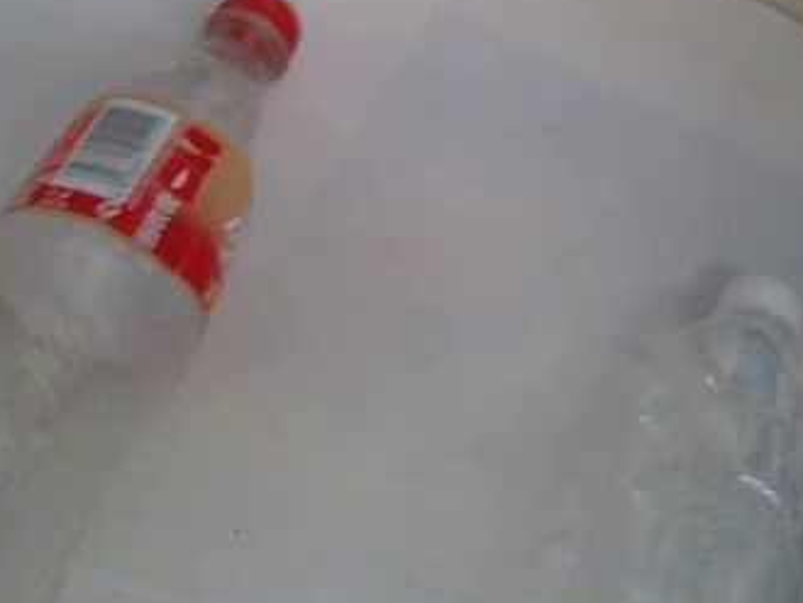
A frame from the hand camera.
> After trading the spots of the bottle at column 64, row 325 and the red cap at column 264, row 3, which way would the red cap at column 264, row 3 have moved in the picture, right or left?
left
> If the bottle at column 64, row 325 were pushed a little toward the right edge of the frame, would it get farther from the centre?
no
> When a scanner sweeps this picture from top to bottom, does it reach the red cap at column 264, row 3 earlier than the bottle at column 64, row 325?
yes
